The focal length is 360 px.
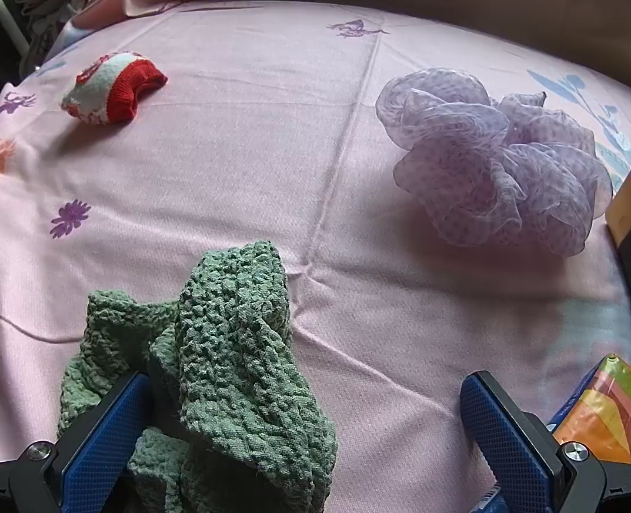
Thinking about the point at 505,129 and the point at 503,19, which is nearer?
the point at 505,129

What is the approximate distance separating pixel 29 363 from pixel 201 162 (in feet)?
0.41

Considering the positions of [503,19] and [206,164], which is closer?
[206,164]

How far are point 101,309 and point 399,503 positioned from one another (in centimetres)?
10.6

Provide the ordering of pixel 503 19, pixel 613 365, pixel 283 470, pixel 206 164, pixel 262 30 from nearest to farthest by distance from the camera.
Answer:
pixel 283 470, pixel 613 365, pixel 206 164, pixel 262 30, pixel 503 19

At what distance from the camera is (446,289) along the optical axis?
0.13 metres

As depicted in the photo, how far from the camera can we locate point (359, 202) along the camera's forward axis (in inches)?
6.08

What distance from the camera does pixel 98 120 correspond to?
19.2 cm

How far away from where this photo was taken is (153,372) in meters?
0.09

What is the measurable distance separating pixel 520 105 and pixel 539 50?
300 millimetres

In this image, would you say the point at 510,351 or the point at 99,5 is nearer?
the point at 510,351

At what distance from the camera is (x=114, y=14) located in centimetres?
34.5

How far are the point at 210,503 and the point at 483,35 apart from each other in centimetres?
44.8

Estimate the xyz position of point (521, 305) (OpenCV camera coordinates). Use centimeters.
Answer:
(8.0, 1.8, 12.4)

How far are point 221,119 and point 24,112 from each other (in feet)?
0.64

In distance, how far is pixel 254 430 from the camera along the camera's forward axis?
2.51 inches

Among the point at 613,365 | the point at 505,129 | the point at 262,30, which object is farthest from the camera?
the point at 262,30

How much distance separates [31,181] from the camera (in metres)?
0.17

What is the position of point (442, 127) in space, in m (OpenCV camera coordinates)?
(0.049, -0.050, 0.128)

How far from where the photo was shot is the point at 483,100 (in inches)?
5.48

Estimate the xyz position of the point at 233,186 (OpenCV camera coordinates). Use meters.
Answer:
(-0.038, -0.032, 0.161)

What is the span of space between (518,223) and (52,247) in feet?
0.66

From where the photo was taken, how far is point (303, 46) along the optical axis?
26.3 centimetres
